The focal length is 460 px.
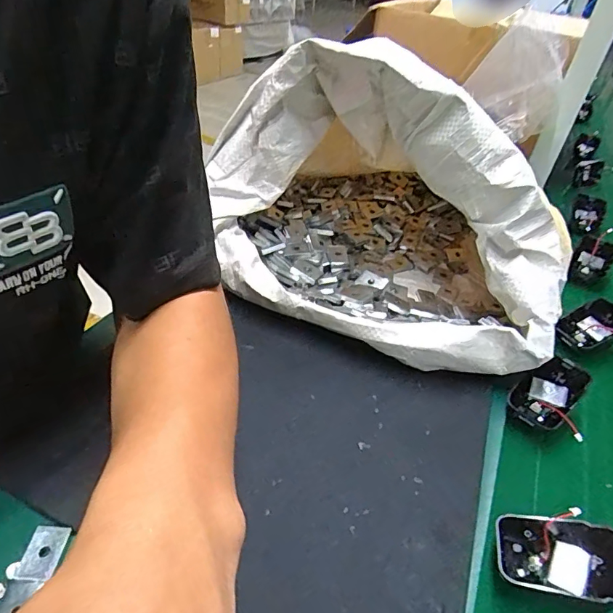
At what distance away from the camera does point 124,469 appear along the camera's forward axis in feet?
0.548

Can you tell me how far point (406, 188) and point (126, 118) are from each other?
0.498 m

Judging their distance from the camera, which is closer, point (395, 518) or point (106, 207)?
point (106, 207)

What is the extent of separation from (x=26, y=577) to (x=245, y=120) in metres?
0.392

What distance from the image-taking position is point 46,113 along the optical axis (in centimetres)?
19.1

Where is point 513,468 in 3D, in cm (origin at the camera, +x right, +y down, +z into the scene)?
(16.2, 12.7, 35.7)

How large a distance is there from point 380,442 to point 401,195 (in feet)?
1.278

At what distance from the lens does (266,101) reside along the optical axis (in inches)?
16.17

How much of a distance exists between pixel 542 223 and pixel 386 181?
292 millimetres

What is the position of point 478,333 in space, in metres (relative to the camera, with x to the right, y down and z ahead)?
(0.141, 0.022, 0.374)

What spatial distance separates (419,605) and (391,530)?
0.139ft

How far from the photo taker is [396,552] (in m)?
0.275

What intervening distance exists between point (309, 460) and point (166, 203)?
0.194 metres

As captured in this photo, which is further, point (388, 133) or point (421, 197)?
point (421, 197)

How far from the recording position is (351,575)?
263 mm

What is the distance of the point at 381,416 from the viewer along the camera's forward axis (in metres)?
0.355

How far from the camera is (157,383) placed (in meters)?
0.222

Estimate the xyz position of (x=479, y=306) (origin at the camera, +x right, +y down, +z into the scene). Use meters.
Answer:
(0.180, 0.000, 0.474)

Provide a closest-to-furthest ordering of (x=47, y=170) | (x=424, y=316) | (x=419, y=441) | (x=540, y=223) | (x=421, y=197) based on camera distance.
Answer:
1. (x=47, y=170)
2. (x=419, y=441)
3. (x=540, y=223)
4. (x=424, y=316)
5. (x=421, y=197)

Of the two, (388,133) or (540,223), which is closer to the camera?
(540,223)

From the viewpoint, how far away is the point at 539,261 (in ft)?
1.262

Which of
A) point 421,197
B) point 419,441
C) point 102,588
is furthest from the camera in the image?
point 421,197

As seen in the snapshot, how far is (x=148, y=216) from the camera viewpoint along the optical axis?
24.9cm
